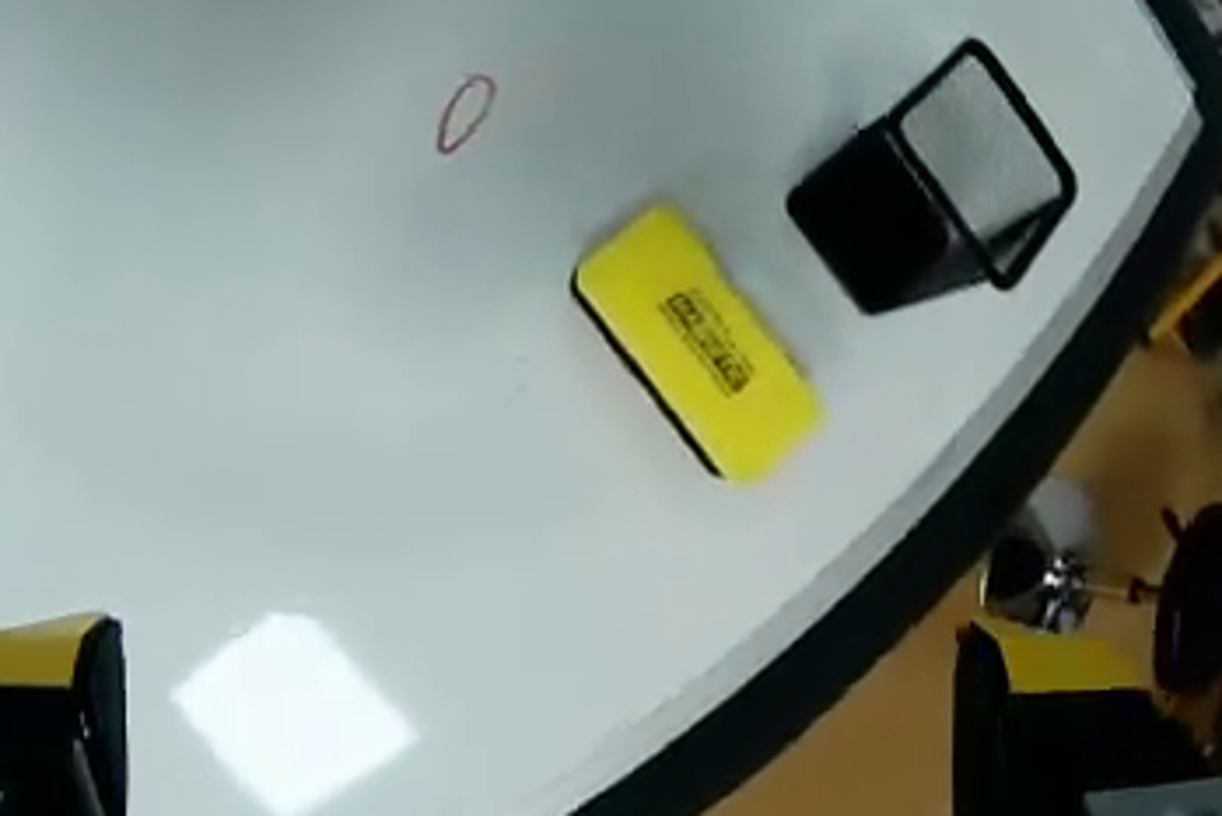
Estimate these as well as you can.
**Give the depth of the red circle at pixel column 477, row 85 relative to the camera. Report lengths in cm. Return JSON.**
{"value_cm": 31.6}

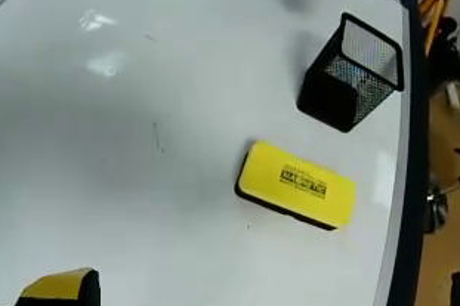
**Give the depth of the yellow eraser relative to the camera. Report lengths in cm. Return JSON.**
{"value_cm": 27.2}

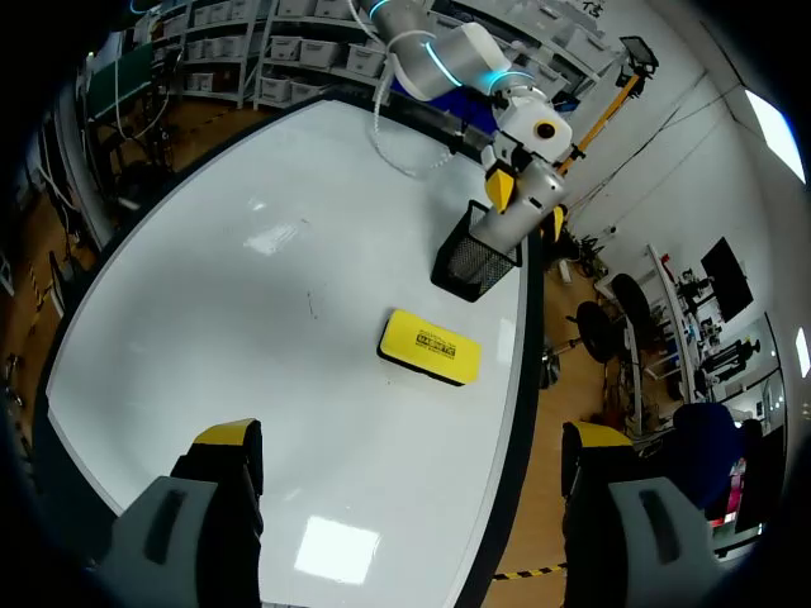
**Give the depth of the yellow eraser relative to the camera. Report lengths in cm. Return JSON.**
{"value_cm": 27.2}

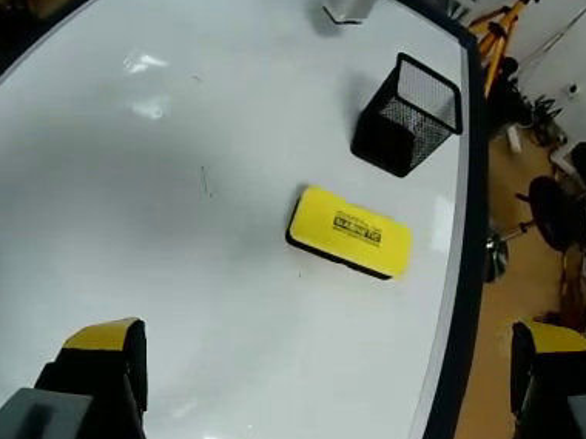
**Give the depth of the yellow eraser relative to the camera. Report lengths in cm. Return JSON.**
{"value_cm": 27.2}

